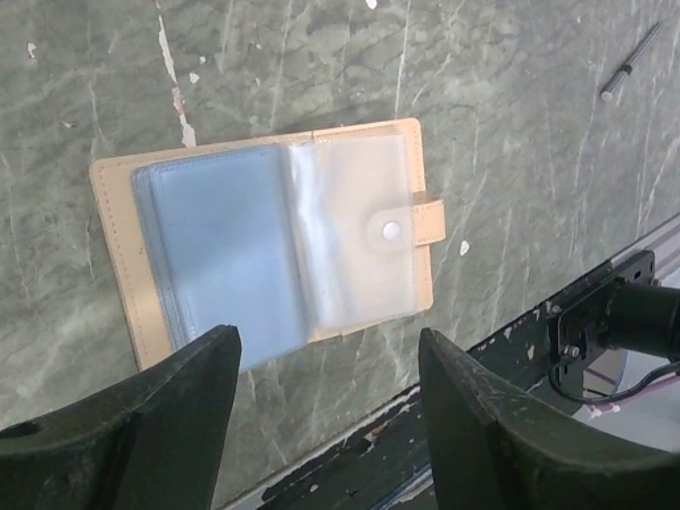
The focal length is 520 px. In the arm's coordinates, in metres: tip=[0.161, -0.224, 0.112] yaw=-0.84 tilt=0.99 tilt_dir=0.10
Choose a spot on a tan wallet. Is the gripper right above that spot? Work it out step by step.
Tan wallet: pixel (113, 172)
Spot straight below the gripper: (206, 299)
Offset right in the image ≈ -0.034 m
Offset up in the image ≈ 0.052 m
Image right, in the arm's axes = (cos(yaw), sin(yaw)) = (cos(-0.84), sin(-0.84)) = (0.667, -0.745)
Image up, in the arm's axes = (-sin(yaw), cos(yaw)) = (0.745, 0.667)
Move = offset right × image right + offset up × image up = -0.034 × (0.667, -0.745) + 0.052 × (0.745, 0.667) = (0.016, 0.060) m
Goal = tip + move = (0.161, -0.224) + (0.016, 0.060) = (0.177, -0.164) m
Distance to move = √(0.016² + 0.060²) = 0.062 m
Lined up (within 0.02 m)? 0.062 ≥ 0.02, so no
